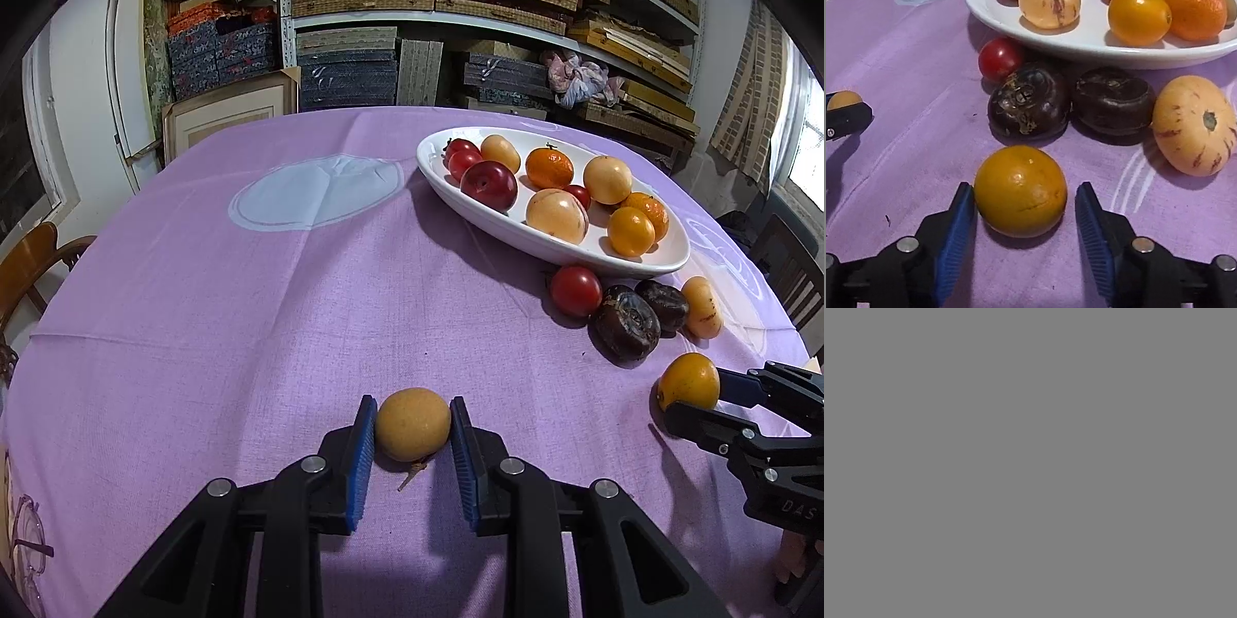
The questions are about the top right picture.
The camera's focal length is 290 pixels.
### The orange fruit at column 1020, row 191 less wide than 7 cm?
Yes.

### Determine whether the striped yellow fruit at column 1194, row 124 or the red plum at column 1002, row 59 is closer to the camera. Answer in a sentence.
For the striped yellow fruit at column 1194, row 124 versus the red plum at column 1002, row 59, closer to the camera is the striped yellow fruit.

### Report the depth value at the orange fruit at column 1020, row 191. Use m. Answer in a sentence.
Measured from the camera, the orange fruit at column 1020, row 191 is 0.104 m away.

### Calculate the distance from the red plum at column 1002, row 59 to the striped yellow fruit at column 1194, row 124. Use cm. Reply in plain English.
Straight-line distance, the red plum at column 1002, row 59 to the striped yellow fruit at column 1194, row 124: 11.0 cm.

